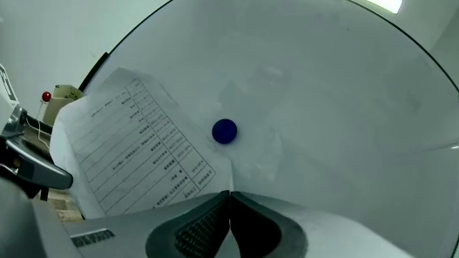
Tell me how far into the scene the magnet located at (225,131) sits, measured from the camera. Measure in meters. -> 0.16 m
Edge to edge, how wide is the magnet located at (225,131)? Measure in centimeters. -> 3 cm
